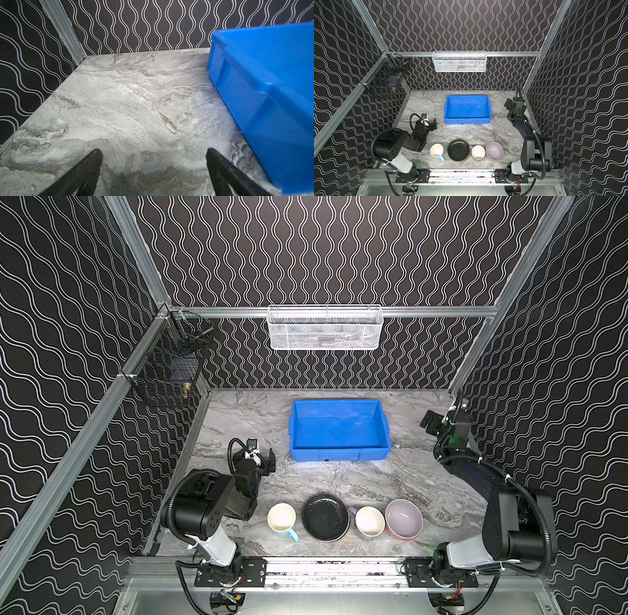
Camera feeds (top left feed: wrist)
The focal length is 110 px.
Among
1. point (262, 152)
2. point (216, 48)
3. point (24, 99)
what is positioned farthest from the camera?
point (24, 99)

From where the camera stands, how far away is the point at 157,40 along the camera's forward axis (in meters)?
0.431

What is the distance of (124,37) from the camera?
0.427 meters

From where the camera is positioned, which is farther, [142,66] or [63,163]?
[142,66]

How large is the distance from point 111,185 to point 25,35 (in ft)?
1.341

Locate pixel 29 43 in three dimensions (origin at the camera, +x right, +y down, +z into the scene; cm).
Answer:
(-34.0, -12.3, 29.6)

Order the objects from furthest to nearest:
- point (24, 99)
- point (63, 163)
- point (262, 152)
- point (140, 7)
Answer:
point (140, 7), point (24, 99), point (63, 163), point (262, 152)

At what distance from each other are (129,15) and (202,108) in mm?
373

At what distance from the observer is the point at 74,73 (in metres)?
0.344

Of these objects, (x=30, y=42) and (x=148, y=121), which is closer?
(x=148, y=121)

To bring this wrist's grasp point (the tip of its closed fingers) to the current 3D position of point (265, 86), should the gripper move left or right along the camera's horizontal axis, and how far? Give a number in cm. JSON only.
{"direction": "right", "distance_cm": 11.2}

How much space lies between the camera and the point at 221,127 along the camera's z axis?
18.2 centimetres

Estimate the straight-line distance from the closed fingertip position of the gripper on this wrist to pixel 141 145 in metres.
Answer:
0.085

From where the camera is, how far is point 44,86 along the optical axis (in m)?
0.330

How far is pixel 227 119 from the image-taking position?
7.52 inches

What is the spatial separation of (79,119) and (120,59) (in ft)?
0.765

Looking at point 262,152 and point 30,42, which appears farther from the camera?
point 30,42

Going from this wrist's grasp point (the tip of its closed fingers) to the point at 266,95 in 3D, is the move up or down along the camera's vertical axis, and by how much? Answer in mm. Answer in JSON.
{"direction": "up", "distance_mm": 48}

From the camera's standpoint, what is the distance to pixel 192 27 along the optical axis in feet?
1.317

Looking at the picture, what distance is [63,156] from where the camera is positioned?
0.170m

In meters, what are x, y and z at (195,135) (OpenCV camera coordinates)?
(0.065, 0.065, 0.176)

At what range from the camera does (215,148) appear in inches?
6.31

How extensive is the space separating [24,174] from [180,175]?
221 mm

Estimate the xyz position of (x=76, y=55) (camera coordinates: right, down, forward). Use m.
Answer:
(-0.318, -0.139, 0.446)

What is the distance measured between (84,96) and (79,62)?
273 mm

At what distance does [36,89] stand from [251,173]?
19.56 inches

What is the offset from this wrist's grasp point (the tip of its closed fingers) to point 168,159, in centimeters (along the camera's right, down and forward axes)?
(2.1, 3.8, 6.1)
